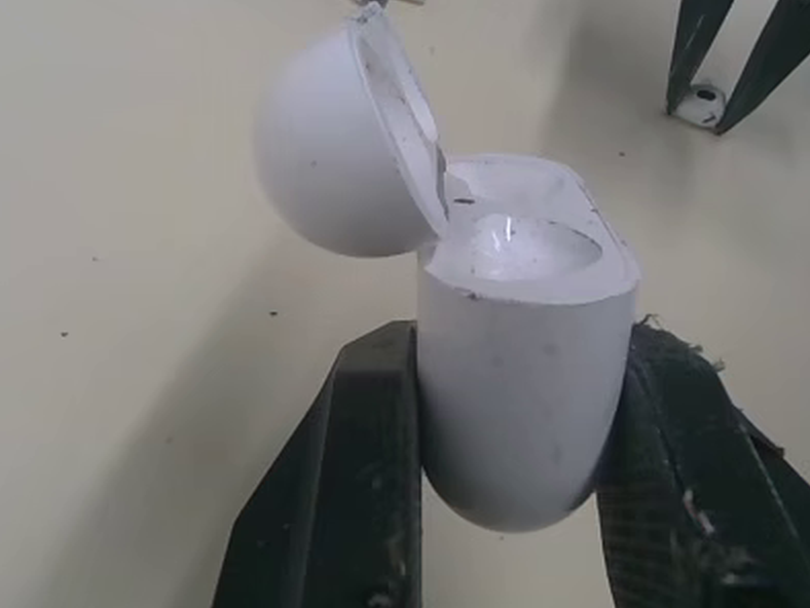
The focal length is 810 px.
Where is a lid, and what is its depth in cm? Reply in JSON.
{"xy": [348, 157], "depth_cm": 7.4}
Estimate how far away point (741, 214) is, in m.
0.271
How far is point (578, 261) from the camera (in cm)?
7.6
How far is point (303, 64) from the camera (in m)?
0.075
